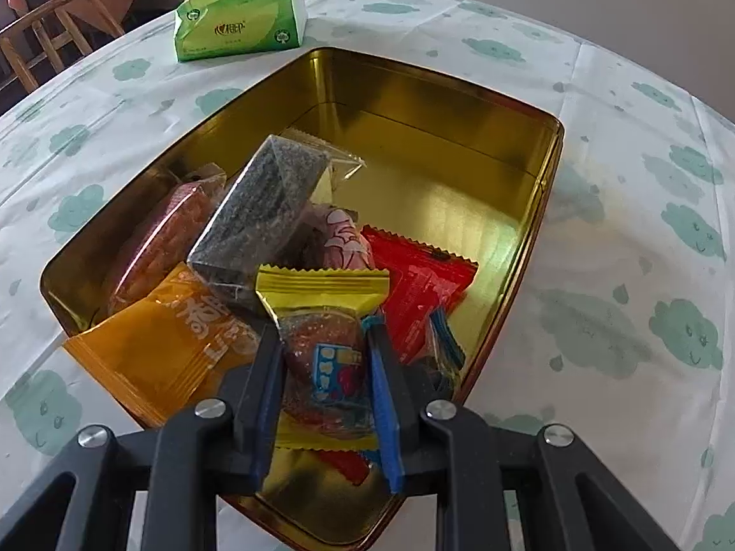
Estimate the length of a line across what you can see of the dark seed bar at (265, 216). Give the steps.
Actual size ≈ 6.6 cm
Opposite edges: (213, 291), (318, 143)
Apparent size = √((318 - 213)² + (291 - 143)²) = 181 px
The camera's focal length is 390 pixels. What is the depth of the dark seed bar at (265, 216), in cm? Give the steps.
Depth = focal length · actual size / apparent size = 390 · 6.6 / 181 = 14.2 cm
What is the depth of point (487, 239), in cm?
20.2
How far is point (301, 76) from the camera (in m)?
0.255
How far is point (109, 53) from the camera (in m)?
0.441
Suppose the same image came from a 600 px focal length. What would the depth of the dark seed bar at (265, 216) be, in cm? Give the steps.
Depth = focal length · actual size / apparent size = 600 · 6.6 / 181 = 21.9 cm
